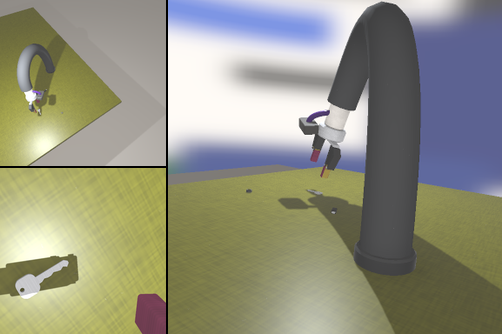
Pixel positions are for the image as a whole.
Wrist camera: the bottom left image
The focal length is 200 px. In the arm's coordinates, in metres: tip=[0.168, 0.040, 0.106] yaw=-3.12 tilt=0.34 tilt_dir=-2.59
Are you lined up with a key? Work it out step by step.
Key: pixel (34, 281)
Where the gripper would land: (34, 282)
Offset right in the image ≈ 0.000 m
Offset up in the image ≈ 0.000 m
Image right, in the arm's axes = (cos(yaw), sin(yaw)) = (cos(-3.12), sin(-3.12)) = (-1.000, -0.022)
Image up, in the arm's axes = (-sin(yaw), cos(yaw)) = (0.022, -1.000)
Move = offset right × image right + offset up × image up = 0.000 × (-1.000, -0.022) + 0.000 × (0.022, -1.000) = (0.000, 0.000) m
Target = tip + move = (0.168, 0.040) + (0.000, 0.000) = (0.168, 0.040) m
Length of the move = √(0.000² + 0.000²) = 0.000 m
Lined up (within 0.02 m)? 0.000 < 0.02, so yes
